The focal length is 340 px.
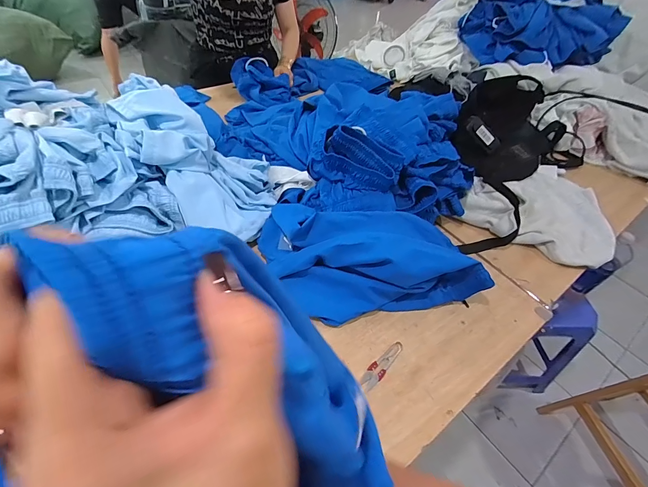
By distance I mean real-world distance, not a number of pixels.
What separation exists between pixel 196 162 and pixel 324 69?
79.8 centimetres

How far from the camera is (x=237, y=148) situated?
878 mm

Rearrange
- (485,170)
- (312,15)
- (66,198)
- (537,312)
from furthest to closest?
1. (312,15)
2. (485,170)
3. (537,312)
4. (66,198)

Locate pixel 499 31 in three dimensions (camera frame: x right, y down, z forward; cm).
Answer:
(54.9, -66.4, 103.0)

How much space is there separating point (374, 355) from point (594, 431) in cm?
101.4

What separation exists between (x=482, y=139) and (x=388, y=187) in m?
0.366

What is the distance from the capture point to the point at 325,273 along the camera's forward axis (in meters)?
0.615

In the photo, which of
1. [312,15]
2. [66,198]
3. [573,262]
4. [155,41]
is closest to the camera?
[66,198]

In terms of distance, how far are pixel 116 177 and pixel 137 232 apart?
102 millimetres

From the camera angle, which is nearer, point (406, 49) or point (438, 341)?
point (438, 341)

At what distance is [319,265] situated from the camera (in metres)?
0.623

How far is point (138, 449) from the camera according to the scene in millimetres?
91

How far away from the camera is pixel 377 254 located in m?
0.594

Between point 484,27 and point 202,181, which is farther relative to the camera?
point 484,27

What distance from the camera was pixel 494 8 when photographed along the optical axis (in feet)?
3.428

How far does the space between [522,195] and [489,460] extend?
900 millimetres

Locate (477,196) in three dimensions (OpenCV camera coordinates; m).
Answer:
(0.377, -0.116, 0.827)

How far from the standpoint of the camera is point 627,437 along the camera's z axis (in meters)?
1.270

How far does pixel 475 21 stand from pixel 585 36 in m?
0.332

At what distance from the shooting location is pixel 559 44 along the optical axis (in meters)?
0.986

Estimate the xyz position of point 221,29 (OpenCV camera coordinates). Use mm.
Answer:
(-366, -766, 1173)

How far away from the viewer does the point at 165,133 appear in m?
0.621

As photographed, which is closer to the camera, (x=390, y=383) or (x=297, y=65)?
(x=390, y=383)
